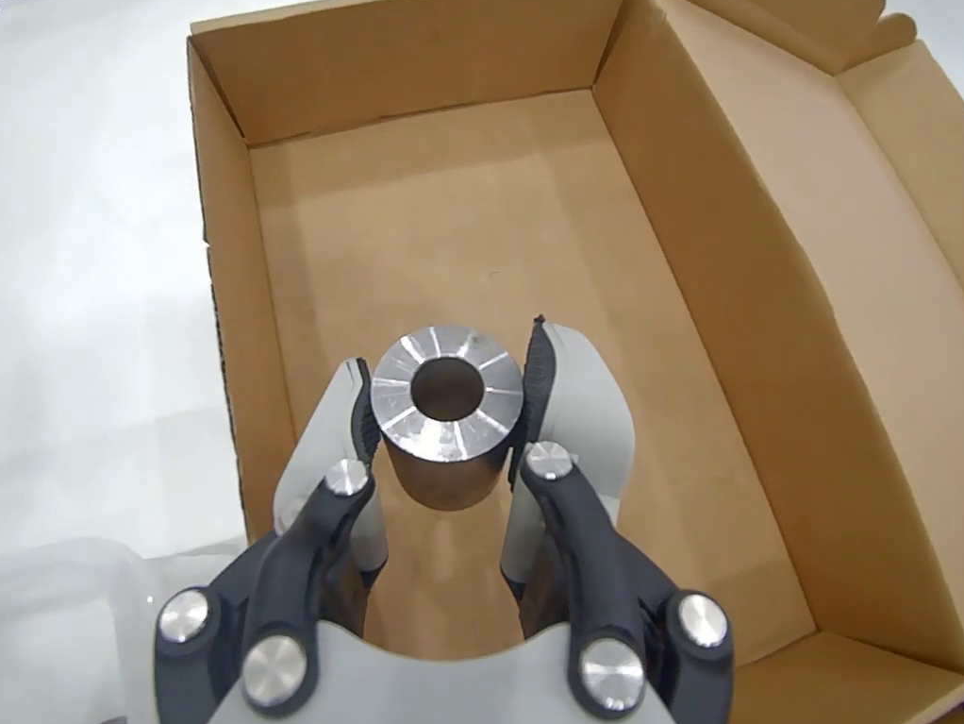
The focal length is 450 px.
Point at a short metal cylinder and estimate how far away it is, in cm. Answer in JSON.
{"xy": [443, 457], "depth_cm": 10.2}
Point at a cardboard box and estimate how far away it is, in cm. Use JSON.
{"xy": [682, 170], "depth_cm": 21.1}
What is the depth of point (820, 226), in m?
0.177
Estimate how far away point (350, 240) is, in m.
0.227
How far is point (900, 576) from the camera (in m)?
0.147
